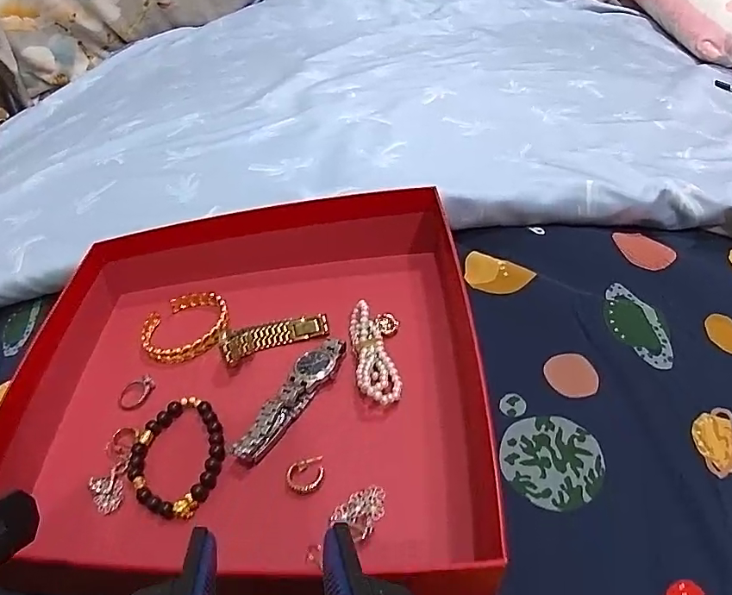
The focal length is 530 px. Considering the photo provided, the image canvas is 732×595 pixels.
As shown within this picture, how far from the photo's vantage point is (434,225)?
33.7 centimetres

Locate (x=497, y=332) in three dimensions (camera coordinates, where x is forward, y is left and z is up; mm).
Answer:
(292, -73, -17)

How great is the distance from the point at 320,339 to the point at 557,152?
24.6cm

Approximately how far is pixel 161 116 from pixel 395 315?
0.440 m

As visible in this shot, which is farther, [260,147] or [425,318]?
[260,147]

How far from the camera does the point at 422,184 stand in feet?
1.208

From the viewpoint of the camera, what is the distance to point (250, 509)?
8.80 inches

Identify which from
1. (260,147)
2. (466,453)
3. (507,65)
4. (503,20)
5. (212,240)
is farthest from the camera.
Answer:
(503,20)

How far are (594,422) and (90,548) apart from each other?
0.253 m

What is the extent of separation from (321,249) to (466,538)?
0.214m

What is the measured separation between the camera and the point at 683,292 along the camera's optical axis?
0.306m

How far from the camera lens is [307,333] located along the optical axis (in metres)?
0.306

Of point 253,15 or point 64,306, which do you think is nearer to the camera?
point 64,306

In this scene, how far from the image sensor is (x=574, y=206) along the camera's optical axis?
35.0cm

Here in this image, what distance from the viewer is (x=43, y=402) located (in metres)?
0.265

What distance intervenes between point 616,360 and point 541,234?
0.113m

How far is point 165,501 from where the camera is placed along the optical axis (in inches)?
9.03

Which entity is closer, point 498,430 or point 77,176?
point 498,430

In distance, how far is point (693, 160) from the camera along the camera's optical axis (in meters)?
0.385

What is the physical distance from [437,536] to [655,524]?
100 millimetres

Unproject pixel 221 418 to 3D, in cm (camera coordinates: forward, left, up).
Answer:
(26.8, 7.6, -6.3)

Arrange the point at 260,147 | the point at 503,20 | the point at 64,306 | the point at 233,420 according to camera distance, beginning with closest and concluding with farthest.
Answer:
the point at 233,420, the point at 64,306, the point at 260,147, the point at 503,20

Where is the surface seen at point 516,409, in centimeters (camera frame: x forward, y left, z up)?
(25.1, -7.5, -5.1)
